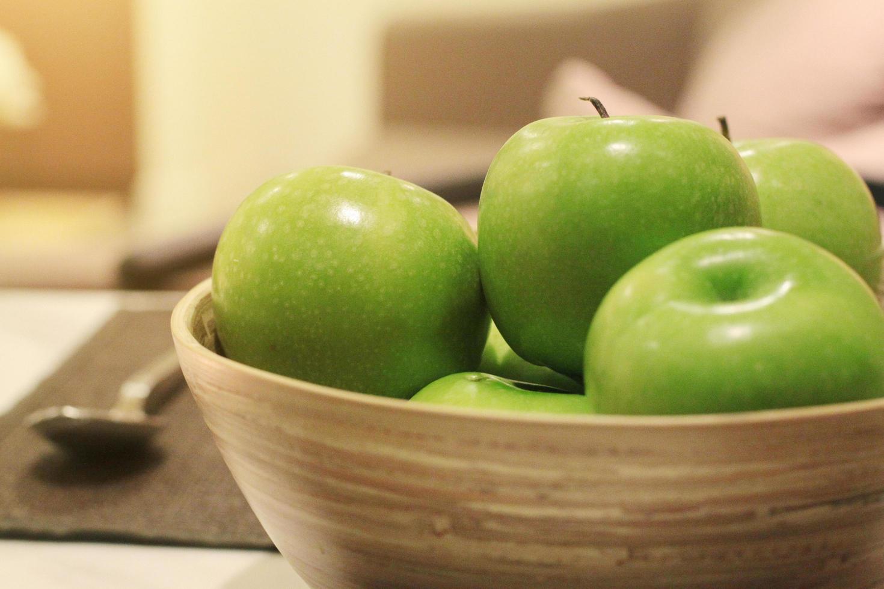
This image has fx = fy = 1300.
[request] Of the two, the green apple at column 595, row 217 and the metal spoon, which is closest to the camera? Tell me briefly.
[reply] Closer: the green apple
[request] Can you estimate how long the green apple at column 595, row 217 is, in meters? Tell me briefly.
[reply] My estimate is 0.086 meters.
[request] Not the pixel distance, the real one: how far is the metal spoon at column 118, row 417 from the green apple at column 595, row 217, in meters? Tell me briefly.
[reply] The distance is about 0.231 meters.
